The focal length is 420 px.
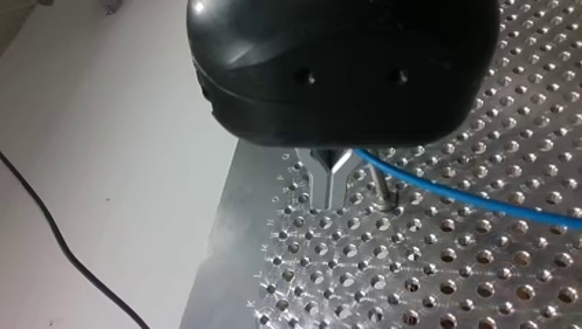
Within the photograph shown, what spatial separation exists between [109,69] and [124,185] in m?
0.708

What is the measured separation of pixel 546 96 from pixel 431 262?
146 millimetres

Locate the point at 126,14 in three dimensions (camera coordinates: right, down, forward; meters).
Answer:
(-0.836, -0.796, 2.093)

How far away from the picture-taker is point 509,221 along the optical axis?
9.98 inches

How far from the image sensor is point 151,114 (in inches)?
63.86

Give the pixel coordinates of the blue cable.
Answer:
(466, 198)

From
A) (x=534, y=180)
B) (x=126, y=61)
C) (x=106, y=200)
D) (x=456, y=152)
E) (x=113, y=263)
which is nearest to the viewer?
(x=534, y=180)

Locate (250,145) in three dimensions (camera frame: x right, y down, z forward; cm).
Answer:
(-3.8, -2.4, 35.9)

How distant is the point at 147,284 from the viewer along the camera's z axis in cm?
121.3

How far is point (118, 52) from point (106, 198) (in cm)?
81.9

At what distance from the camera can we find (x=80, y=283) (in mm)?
1240

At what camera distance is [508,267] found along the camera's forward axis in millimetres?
239

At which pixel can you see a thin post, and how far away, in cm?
(380, 188), 27.3 cm

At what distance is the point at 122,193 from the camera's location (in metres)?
1.439

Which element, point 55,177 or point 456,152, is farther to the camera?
point 55,177

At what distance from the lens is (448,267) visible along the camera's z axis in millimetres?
250

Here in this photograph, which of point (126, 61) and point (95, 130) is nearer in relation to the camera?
point (95, 130)

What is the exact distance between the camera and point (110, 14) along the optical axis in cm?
215.0

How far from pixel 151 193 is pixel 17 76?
1330 mm
